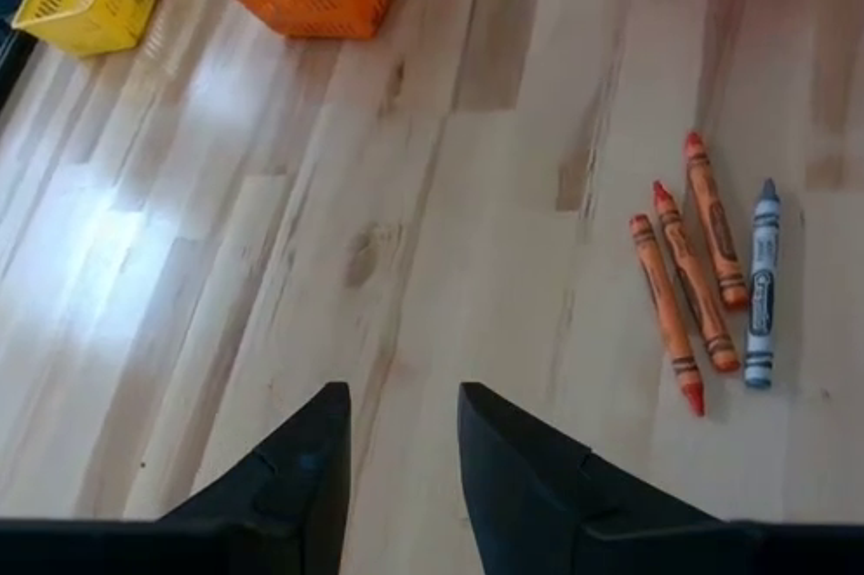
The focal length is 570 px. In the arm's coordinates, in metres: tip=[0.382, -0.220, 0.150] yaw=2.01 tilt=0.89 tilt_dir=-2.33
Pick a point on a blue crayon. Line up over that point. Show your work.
Blue crayon: at (765, 216)
Going straight down, the gripper lands at: (534, 507)
Offset right in the image ≈ 0.110 m
Offset up in the image ≈ 0.107 m
Image right, in the arm's axes = (cos(yaw), sin(yaw)) = (cos(2.01), sin(2.01)) = (-0.425, 0.905)
Image up, in the arm's axes = (-sin(yaw), cos(yaw)) = (-0.905, -0.425)
Move = offset right · image right + offset up · image up = 0.110 · (-0.425, 0.905) + 0.107 · (-0.905, -0.425) = (-0.144, 0.054) m
Goal = tip + move = (0.382, -0.220) + (-0.144, 0.054) = (0.238, -0.166) m
Distance to move = √((-0.144)² + 0.054²) = 0.154 m
Already lined up (within 0.02 m)? 0.154 ≥ 0.02, so no
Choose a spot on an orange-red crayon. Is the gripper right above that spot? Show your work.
Orange-red crayon: at (677, 344)
Going straight down, the gripper lands at: (534, 507)
Offset right in the image ≈ 0.067 m
Offset up in the image ≈ 0.059 m
Image right, in the arm's axes = (cos(yaw), sin(yaw)) = (cos(2.01), sin(2.01)) = (-0.425, 0.905)
Image up, in the arm's axes = (-sin(yaw), cos(yaw)) = (-0.905, -0.425)
Move = offset right · image right + offset up · image up = 0.067 · (-0.425, 0.905) + 0.059 · (-0.905, -0.425) = (-0.082, 0.036) m
Goal = tip + move = (0.382, -0.220) + (-0.082, 0.036) = (0.300, -0.184) m
Distance to move = √((-0.082)² + 0.036²) = 0.090 m
Lined up (within 0.02 m)? 0.090 ≥ 0.02, so no
